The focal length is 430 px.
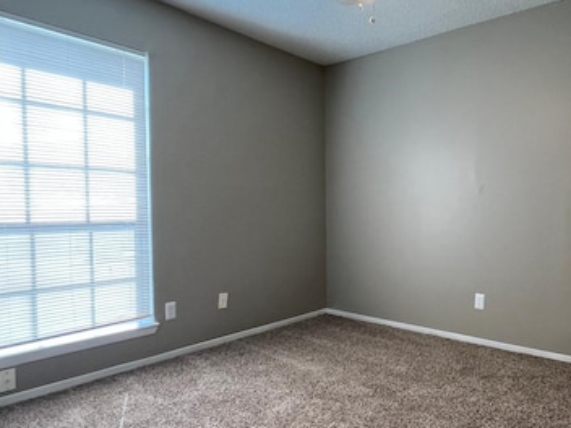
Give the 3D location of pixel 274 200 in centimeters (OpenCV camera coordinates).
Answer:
(-5, -12, 405)

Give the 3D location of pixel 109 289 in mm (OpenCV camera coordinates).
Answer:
(-1137, 520, 3142)

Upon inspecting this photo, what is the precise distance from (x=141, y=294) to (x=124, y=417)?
1.00 meters

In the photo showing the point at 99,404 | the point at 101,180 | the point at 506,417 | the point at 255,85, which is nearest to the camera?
the point at 506,417

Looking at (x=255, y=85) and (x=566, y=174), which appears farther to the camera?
(x=255, y=85)

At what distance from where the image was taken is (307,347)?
11.2 ft

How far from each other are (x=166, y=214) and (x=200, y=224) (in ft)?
0.95

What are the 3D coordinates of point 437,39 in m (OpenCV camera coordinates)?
(1.31, -1.47, 3.53)

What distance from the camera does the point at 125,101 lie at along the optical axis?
3204 millimetres

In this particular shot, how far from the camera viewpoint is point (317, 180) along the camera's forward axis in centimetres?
443

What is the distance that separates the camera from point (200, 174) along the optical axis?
354cm

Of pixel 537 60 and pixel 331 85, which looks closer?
pixel 537 60

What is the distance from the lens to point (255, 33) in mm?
3754

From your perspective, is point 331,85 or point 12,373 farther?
point 331,85

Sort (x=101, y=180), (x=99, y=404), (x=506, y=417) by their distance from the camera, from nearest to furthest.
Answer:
(x=506, y=417) < (x=99, y=404) < (x=101, y=180)

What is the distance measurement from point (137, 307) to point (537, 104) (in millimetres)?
3243

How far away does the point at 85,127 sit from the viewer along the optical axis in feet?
9.94

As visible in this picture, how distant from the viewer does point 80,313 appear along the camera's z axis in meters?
3.01

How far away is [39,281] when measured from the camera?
2843mm

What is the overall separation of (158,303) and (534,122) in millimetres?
3059

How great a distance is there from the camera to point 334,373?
283 cm

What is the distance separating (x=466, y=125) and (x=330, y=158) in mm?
1496

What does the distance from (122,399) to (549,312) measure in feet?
9.44
